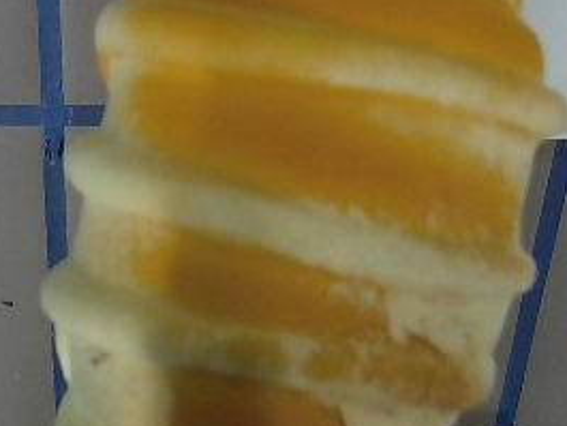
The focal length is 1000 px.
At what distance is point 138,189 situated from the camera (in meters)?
0.133

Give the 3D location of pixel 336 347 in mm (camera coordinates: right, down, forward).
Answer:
(7, 18, 134)

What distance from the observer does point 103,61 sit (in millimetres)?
150

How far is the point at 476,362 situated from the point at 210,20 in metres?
0.060

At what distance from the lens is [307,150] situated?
13.2 centimetres

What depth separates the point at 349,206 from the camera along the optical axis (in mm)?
132

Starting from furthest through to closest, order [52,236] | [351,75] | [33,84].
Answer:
1. [52,236]
2. [33,84]
3. [351,75]

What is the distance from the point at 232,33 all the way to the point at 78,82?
321 millimetres

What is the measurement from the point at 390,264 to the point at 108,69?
0.052 metres

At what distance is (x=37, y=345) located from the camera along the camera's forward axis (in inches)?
19.96

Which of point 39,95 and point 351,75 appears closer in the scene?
point 351,75

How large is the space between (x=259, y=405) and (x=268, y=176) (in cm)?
3.1

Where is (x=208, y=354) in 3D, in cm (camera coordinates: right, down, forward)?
(-1.0, 1.9, 13.2)

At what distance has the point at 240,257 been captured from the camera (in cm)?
13.2

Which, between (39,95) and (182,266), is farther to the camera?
(39,95)

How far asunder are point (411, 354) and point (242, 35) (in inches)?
1.91

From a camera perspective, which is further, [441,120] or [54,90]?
[54,90]

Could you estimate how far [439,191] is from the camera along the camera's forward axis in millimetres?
135

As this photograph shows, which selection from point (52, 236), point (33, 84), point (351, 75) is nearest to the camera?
point (351, 75)

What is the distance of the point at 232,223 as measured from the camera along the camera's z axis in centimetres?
13.2

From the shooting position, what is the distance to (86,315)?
0.443 feet

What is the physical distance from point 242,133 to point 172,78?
0.013m

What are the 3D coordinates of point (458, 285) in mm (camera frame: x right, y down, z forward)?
(23, 10, 136)
